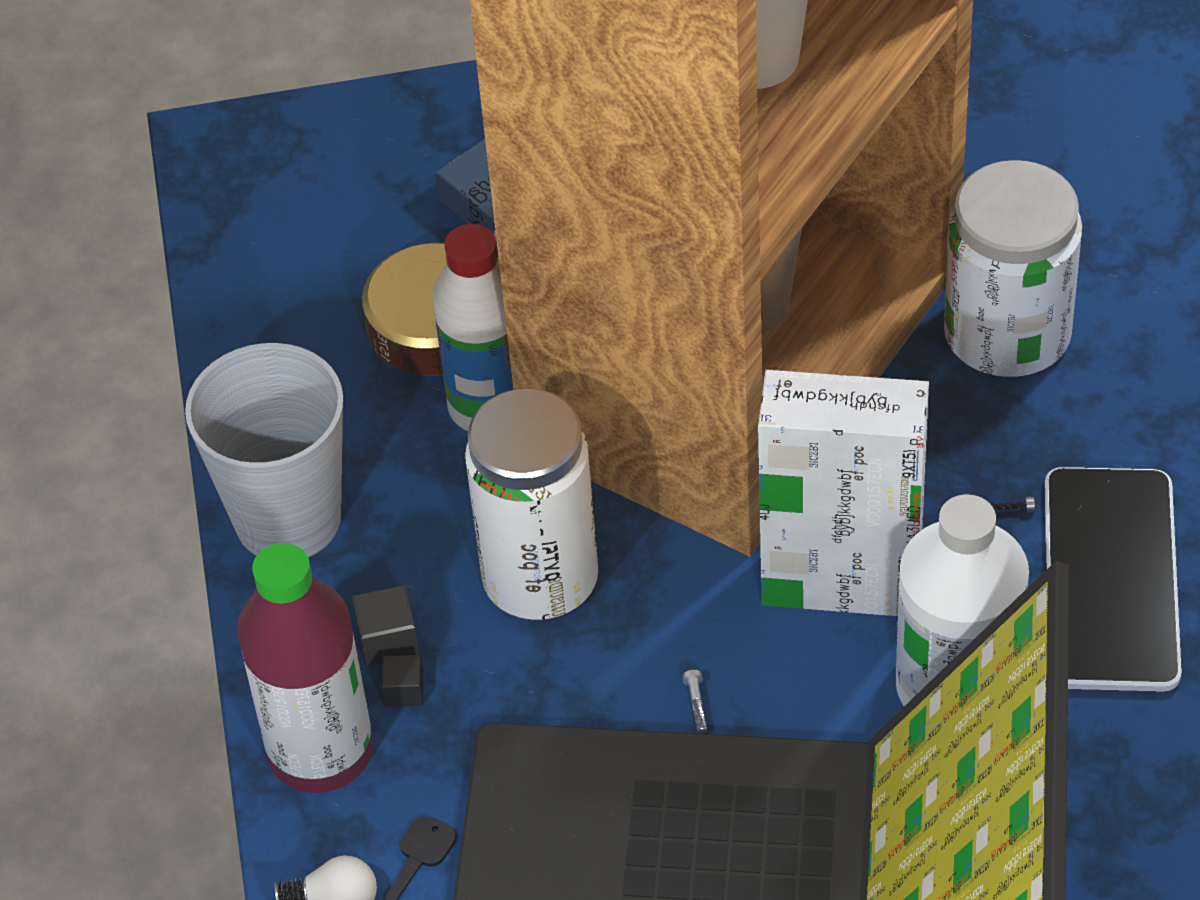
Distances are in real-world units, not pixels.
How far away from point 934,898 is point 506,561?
333mm

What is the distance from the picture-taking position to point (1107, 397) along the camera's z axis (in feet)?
6.599

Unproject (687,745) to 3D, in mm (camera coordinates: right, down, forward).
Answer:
(49, 166, 1860)

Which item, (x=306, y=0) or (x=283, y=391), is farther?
(x=306, y=0)

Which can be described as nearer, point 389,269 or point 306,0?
point 389,269

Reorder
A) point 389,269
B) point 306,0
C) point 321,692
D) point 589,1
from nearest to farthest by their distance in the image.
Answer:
point 589,1
point 321,692
point 389,269
point 306,0

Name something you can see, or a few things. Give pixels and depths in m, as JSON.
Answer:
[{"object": "key", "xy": [422, 850], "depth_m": 1.837}, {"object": "cube", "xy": [402, 680], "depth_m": 1.885}]

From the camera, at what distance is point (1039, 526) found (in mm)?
1955

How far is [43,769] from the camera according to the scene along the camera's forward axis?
2.859 m

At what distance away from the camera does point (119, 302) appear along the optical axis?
317.9 centimetres

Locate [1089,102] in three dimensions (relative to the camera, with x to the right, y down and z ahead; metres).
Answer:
(0.319, -0.226, 2.161)

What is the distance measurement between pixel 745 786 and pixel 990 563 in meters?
0.191

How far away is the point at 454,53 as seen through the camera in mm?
3360

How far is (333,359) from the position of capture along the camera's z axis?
2060mm

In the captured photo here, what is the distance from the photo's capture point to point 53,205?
3260mm

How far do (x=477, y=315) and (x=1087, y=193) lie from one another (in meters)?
0.430

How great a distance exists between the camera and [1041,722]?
165.7cm

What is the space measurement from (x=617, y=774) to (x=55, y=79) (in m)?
1.709
